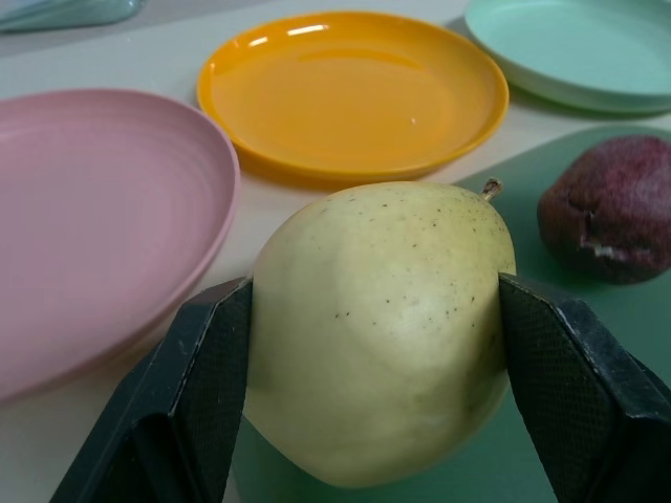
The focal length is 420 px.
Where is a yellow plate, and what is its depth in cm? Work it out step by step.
Pixel: (354, 96)
Edge pixels: (198, 96), (507, 96)
Size in pixels = 507 - 198 = 309 px
Physical size ≈ 19.4 cm
Distance from the camera = focal length × physical size / size in pixels = 420 × 19.4 / 309 = 26.4 cm
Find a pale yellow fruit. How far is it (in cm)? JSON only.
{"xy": [379, 356], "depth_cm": 8.3}
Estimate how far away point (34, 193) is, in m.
0.22
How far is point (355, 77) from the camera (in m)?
0.30
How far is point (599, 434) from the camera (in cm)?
6.2
